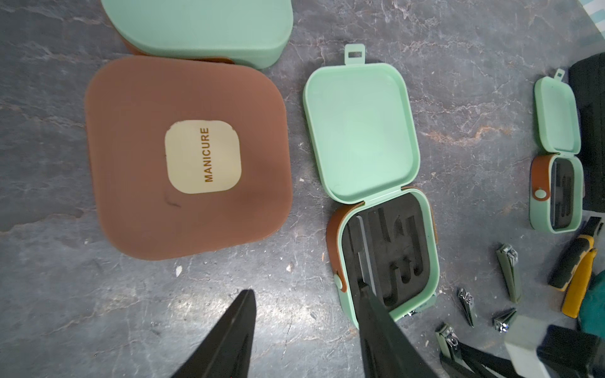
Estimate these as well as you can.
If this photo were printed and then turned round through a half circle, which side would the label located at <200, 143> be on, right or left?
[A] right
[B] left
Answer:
[A]
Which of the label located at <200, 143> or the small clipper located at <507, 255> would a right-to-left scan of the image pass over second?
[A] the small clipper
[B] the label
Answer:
[B]
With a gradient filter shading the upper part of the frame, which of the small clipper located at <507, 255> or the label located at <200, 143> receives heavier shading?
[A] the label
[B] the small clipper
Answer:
[A]
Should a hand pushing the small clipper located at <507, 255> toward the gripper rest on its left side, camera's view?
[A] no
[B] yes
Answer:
[A]
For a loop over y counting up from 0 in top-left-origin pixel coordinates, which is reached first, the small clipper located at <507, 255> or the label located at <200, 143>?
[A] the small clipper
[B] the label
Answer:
[B]
